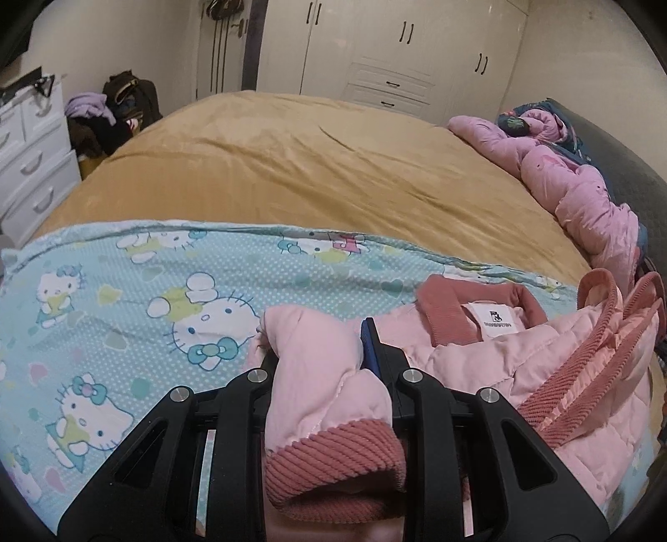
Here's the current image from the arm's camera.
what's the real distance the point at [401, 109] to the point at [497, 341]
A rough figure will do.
~245 cm
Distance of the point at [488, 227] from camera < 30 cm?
no
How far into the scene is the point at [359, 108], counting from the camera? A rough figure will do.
~113 cm
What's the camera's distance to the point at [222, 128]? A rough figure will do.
~62 cm
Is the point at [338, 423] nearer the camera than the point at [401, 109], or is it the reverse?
the point at [338, 423]
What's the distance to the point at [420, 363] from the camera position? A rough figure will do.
~16 cm
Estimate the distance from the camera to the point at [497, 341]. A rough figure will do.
~17 cm
